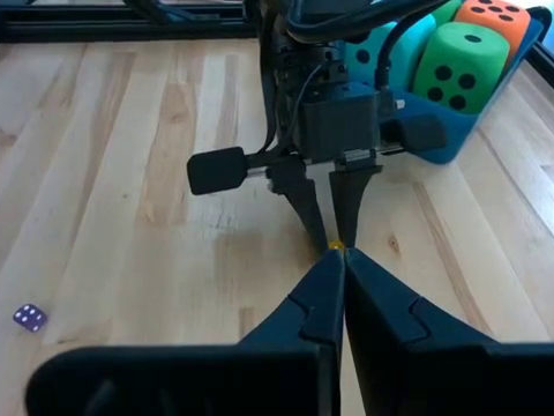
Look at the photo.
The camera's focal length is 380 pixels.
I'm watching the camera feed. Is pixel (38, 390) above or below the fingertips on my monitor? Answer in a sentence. Pixel (38, 390) appears below the fingertips in the image.
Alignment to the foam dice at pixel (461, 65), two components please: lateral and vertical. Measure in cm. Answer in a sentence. Before approaching the foam dice at pixel (461, 65), the arm must first move 13.5 centimeters right and 5.6 centimeters up.
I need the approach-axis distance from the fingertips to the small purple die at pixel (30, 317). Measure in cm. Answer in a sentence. Depth-wise, along the approach, the small purple die at pixel (30, 317) lies in front of the fingers by 11.1 centimeters.
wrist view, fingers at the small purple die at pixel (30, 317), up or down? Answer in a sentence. In the gripper's camera frame, the direction toward the small purple die at pixel (30, 317) is down.
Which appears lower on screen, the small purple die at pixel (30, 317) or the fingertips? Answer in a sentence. The small purple die at pixel (30, 317) is lower in the image.
